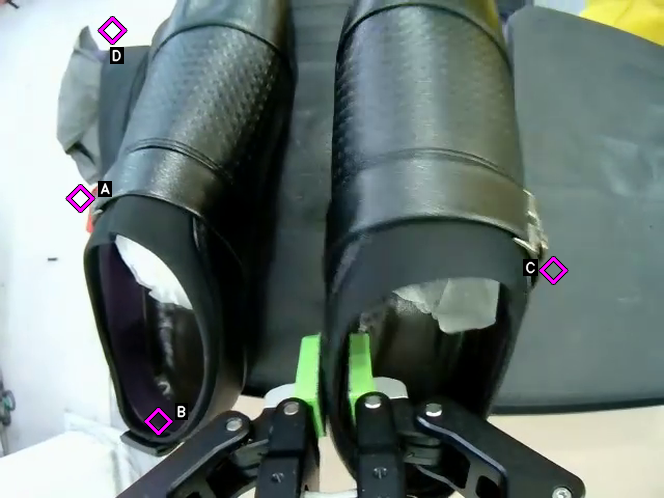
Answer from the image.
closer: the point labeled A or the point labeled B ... The point labeled B
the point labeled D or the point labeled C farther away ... The point labeled D
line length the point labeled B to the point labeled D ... 215 centimetres
